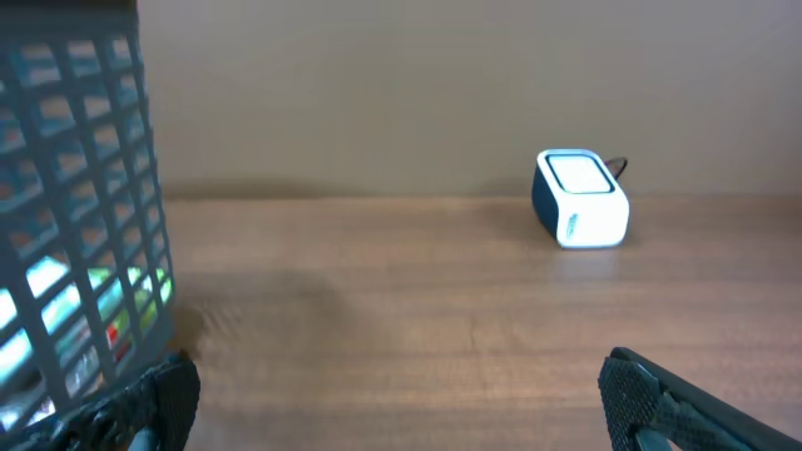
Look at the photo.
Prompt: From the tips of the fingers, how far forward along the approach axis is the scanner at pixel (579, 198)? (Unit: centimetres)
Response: Still 37.9 centimetres.

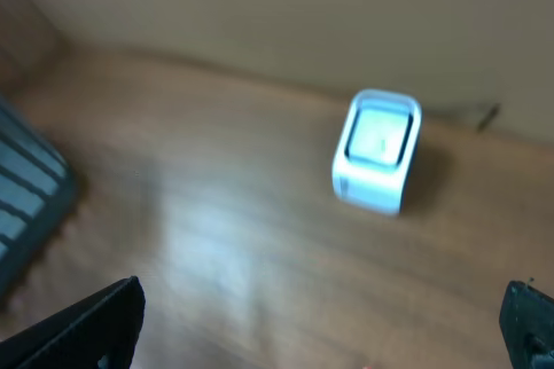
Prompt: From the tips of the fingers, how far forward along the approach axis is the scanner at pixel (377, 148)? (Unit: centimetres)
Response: Still 34.8 centimetres.

